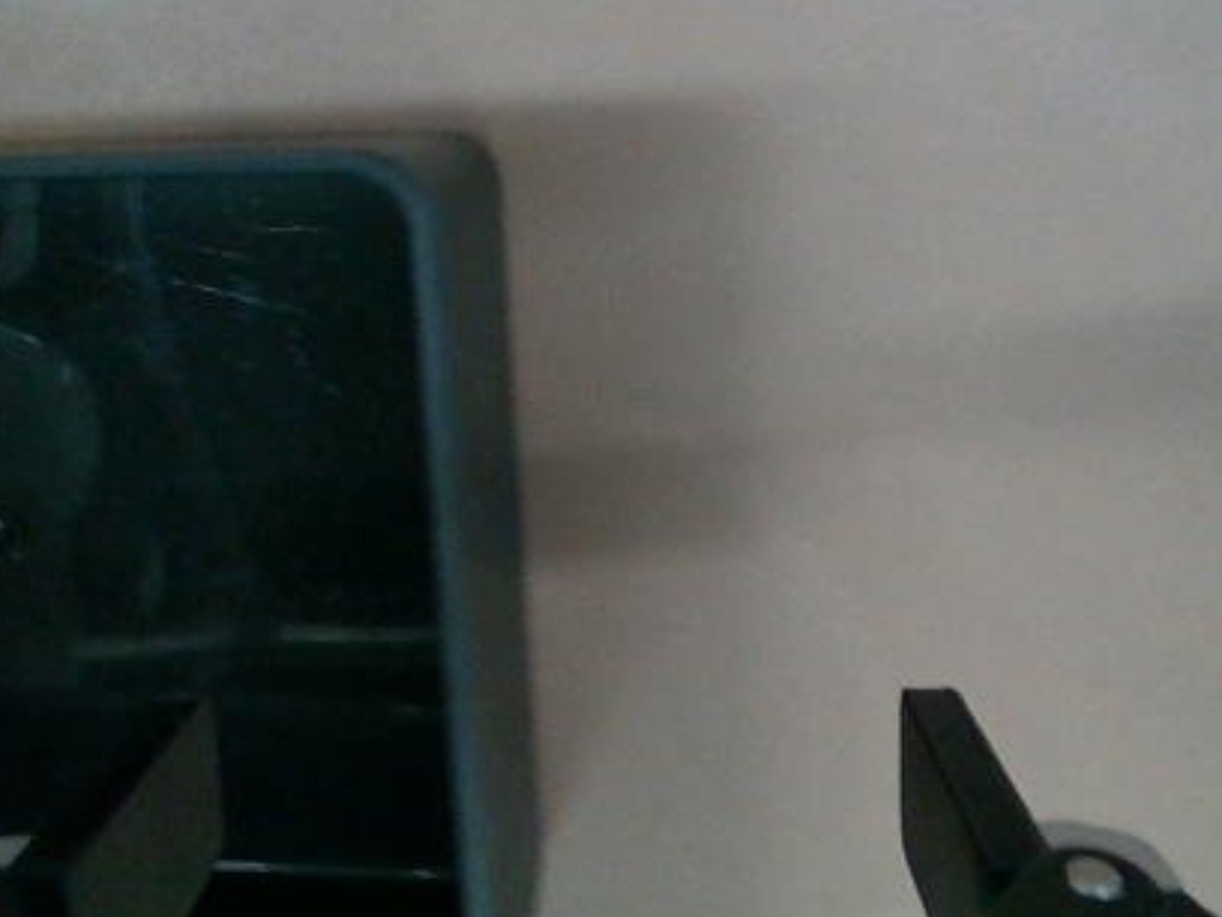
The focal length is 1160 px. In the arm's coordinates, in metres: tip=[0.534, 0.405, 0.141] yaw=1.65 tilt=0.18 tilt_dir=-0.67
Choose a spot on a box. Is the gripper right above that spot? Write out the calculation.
Box: at (61, 442)
Where the gripper would land: (656, 383)
Error right in the picture: about -0.155 m
Error up in the picture: about -0.014 m
Picture right, in the arm's axes = (cos(yaw), sin(yaw)) = (cos(1.65), sin(1.65)) = (-0.079, 0.997)
Picture up, in the arm's axes = (-sin(yaw), cos(yaw)) = (-0.997, -0.079)
Move = error right * picture right + error up * picture up = -0.155 * (-0.079, 0.997) + (-0.014) * (-0.997, -0.079) = (0.026, -0.153) m
Target = tip + move = (0.534, 0.405) + (0.026, -0.153) = (0.560, 0.252) m
Distance to move = sqrt(0.026^2 + (-0.153)^2) = 0.155 m
Lined up (within 0.02 m)? 0.155 >= 0.02, so no
